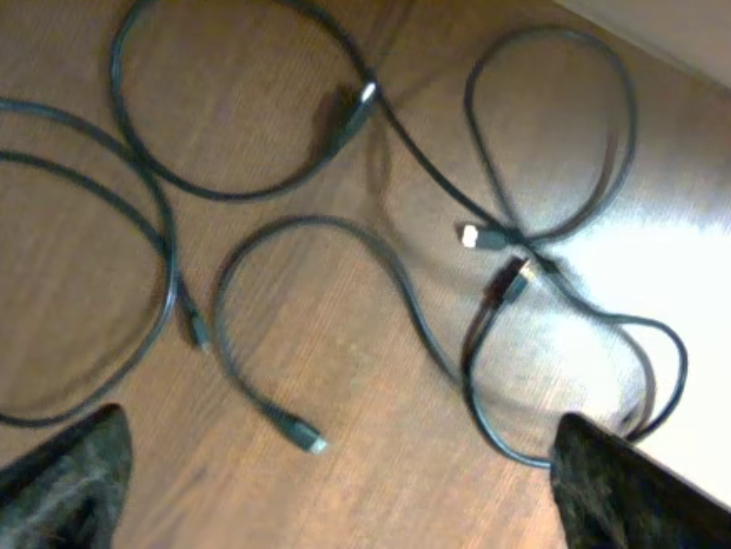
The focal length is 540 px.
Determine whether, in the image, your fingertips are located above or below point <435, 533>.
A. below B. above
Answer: B
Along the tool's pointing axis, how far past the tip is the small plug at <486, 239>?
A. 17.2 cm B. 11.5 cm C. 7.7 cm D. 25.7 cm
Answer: D
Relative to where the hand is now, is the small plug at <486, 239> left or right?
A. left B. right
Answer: B
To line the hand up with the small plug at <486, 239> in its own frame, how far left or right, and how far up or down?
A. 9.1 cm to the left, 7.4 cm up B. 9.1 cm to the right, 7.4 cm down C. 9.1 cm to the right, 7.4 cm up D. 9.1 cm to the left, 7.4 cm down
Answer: B
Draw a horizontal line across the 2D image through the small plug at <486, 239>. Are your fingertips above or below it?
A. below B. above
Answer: A
